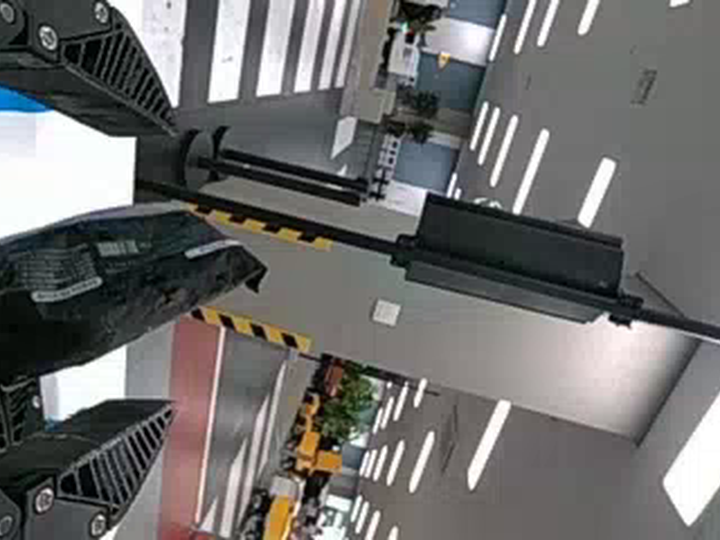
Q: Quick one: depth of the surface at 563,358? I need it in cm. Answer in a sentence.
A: In this image, the depth of the surface at 563,358 is roughly 240.7 centimetres.
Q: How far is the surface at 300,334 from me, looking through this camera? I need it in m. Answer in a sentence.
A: Relative to the camera, the surface at 300,334 sits at a depth of 2.569 metres.
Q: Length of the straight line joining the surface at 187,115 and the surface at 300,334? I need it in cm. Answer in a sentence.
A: The surface at 187,115 and the surface at 300,334 are 120.1 centimetres apart.
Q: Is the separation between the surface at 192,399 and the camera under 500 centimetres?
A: Yep.
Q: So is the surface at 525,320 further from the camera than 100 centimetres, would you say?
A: Yep.
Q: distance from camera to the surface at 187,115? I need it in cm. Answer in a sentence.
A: The surface at 187,115 lies at roughly 218.0 centimetres from the camera.
